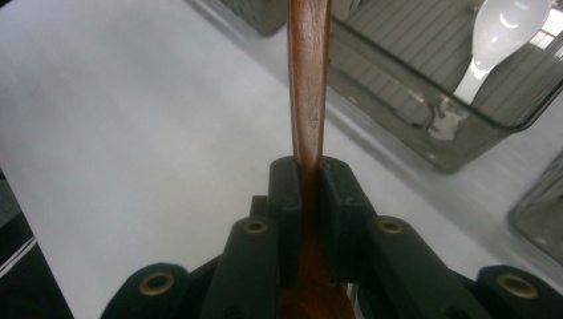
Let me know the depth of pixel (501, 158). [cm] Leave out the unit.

19.8

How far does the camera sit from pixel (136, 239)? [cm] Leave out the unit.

22.0

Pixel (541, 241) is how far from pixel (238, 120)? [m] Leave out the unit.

0.217

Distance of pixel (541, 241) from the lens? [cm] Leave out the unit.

16.7

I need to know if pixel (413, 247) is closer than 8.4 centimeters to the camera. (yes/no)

Yes.

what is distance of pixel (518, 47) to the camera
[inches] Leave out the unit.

8.1

